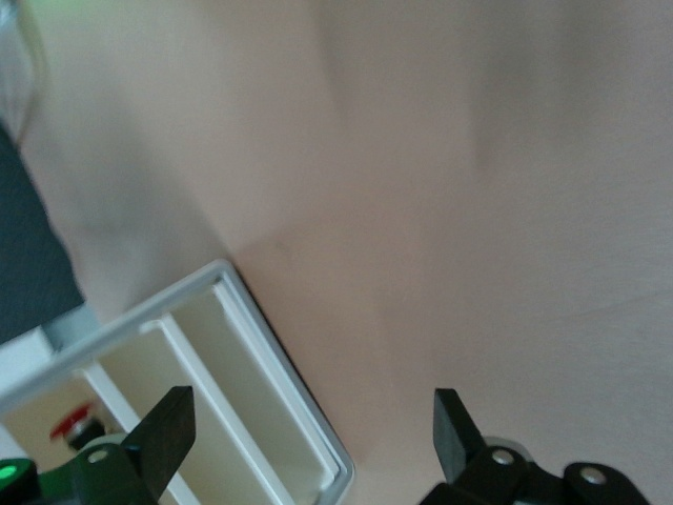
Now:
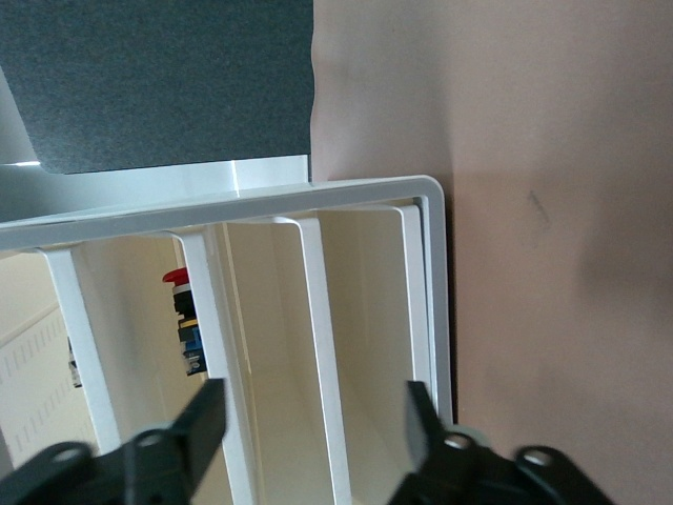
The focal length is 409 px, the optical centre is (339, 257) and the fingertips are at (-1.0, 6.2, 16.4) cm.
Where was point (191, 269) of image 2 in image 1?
[102, 389]
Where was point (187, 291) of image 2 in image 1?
[88, 424]
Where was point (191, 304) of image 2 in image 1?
[102, 422]
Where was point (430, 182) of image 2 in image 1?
[222, 261]
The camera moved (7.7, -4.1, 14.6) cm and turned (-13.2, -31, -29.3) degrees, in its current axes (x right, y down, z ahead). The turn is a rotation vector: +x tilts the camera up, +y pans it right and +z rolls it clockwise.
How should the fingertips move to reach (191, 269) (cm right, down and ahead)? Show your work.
Match in image 1: (102, 389)
Lens distortion: small
Without the rotation = (102, 389) rotated by (13.2, 31, 29.3) degrees = (335, 222)
Parallax in x = 335 - 191 = 144 px
Pixels from centre = 335 - 339 = -4 px
Depth = (focal length * move right - pixels from centre * move ahead) / parallax = (409 * 7.7 - (-4) * 14.6) / 144 = (3149.3 - (-58.4)) / 144 = 3207.7 / 144 = 22.3 cm
Right of the camera = (x - centre x) * depth / focal length = (191 - 339) * 22.3 / 409 = -8.1 cm
Down from the camera = (y - centre y) * depth / focal length = (269 - 257) * 22.3 / 409 = 0.7 cm
Offset = (right, down, depth) - fingertips = (-8.1, 0.7, 22.3) - (-1.0, 6.2, 16.4) = (-7.1, -5.5, 5.9) cm
Is that point where the fingertips would close? no
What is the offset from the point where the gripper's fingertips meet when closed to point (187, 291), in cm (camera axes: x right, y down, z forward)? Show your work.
Match in image 1: (88, 424)
Lens distortion: small
Without the rotation = (88, 424) rotated by (13.2, 31, 29.3) degrees = (315, 241)
Parallax in x = 315 - 187 = 128 px
Pixels from centre = 315 - 339 = -24 px
Depth = (focal length * move right - pixels from centre * move ahead) / parallax = (409 * 7.7 - (-24) * 14.6) / 128 = (3149.3 - (-350.4)) / 128 = 3499.7 / 128 = 27.3 cm
Right of the camera = (x - centre x) * depth / focal length = (187 - 339) * 27.3 / 409 = -10.1 cm
Down from the camera = (y - centre y) * depth / focal length = (291 - 257) * 27.3 / 409 = 2.3 cm
Offset = (right, down, depth) - fingertips = (-10.1, 2.3, 27.3) - (-1.0, 6.2, 16.4) = (-9.1, -3.9, 10.9) cm
Is that point where the fingertips would close? no
